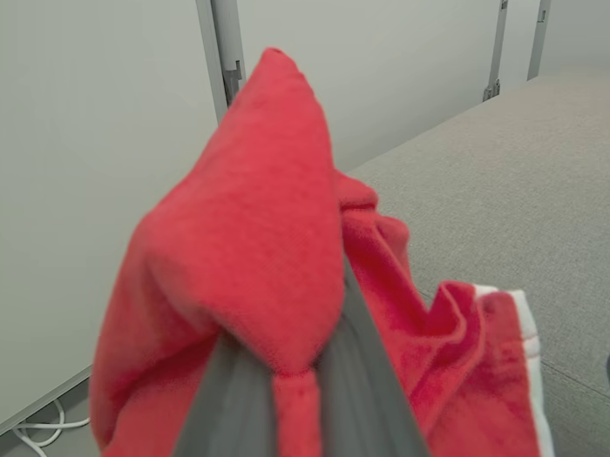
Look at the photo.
**Question:** Estimate the real-world distance between the spot at (472, 398) and the spot at (105, 19).
(A) 639 mm (B) 2982 mm (C) 296 mm (D) 1381 mm
**Answer:** (A) 639 mm

**Question:** In terms of depth, which comes first from the camera: the spot at (472, 398) or the spot at (244, 345)?
(A) the spot at (472, 398) (B) the spot at (244, 345)
**Answer:** (B) the spot at (244, 345)

**Question:** State how much farther from the camera the spot at (105, 19) is than the spot at (572, 346).
(A) 99 mm (B) 186 mm
**Answer:** (B) 186 mm

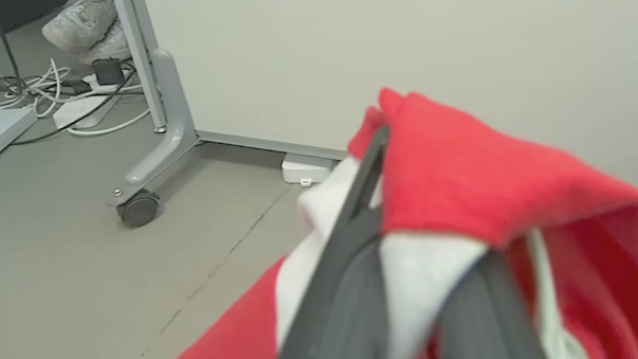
**Question:** Estimate the real-world distance between the spot at (37, 89) and the spot at (230, 5).
(A) 3255 mm (B) 6461 mm (C) 826 mm (D) 1640 mm
**Answer:** (C) 826 mm

**Question:** In terms of depth, which comes first from the camera: the spot at (88, 110) or the spot at (230, 5)?
(A) the spot at (88, 110) (B) the spot at (230, 5)
**Answer:** (B) the spot at (230, 5)

**Question:** State how much farther from the camera the spot at (37, 89) is than the spot at (540, 93).
(A) 746 mm (B) 461 mm (C) 1207 mm
**Answer:** (A) 746 mm

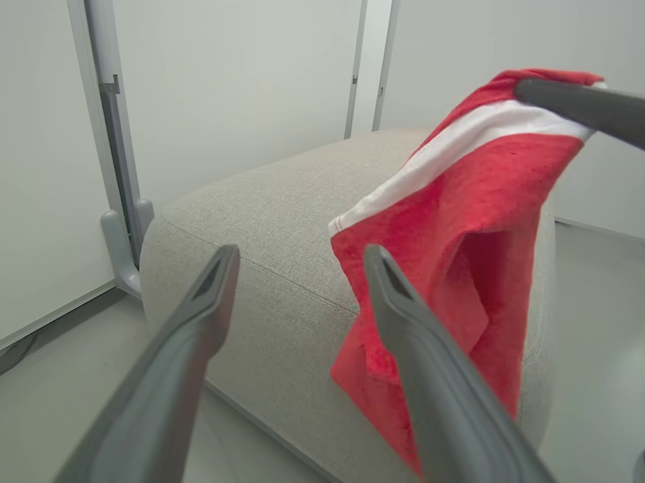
**Question:** Estimate the real-world distance between the spot at (263, 261) and the spot at (17, 165).
(A) 109 mm (B) 464 mm (C) 225 mm
**Answer:** (B) 464 mm

**Question:** In terms of depth, which comes first from the camera: the spot at (362, 59) or the spot at (17, 165)?
(A) the spot at (17, 165) (B) the spot at (362, 59)
**Answer:** (A) the spot at (17, 165)

**Question:** State how much farther from the camera the spot at (590, 237) is than the spot at (117, 163).
(A) 593 mm (B) 328 mm (C) 1939 mm (D) 1072 mm
**Answer:** (A) 593 mm

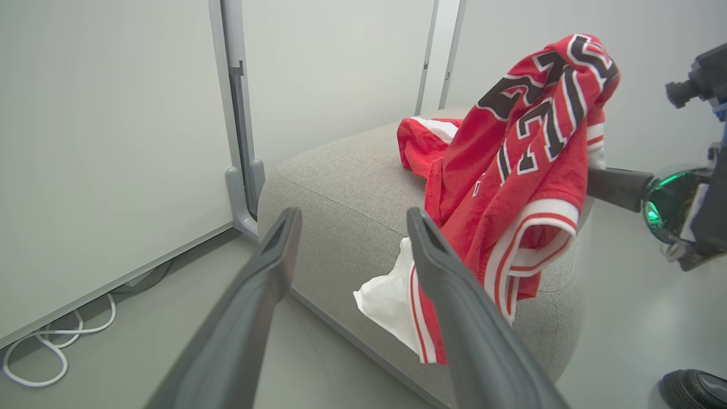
**Question:** Estimate the real-world distance between the spot at (182, 317) and the spot at (189, 215).
(A) 95 mm (B) 150 mm (C) 237 mm
**Answer:** (C) 237 mm

**Question:** In terms of depth, which comes first from the camera: the spot at (189, 215) or the spot at (496, 117)?
(A) the spot at (496, 117) (B) the spot at (189, 215)
**Answer:** (A) the spot at (496, 117)

**Question:** State how much farther from the camera the spot at (182, 317) is than the spot at (537, 336).
(A) 157 mm (B) 310 mm
**Answer:** (B) 310 mm

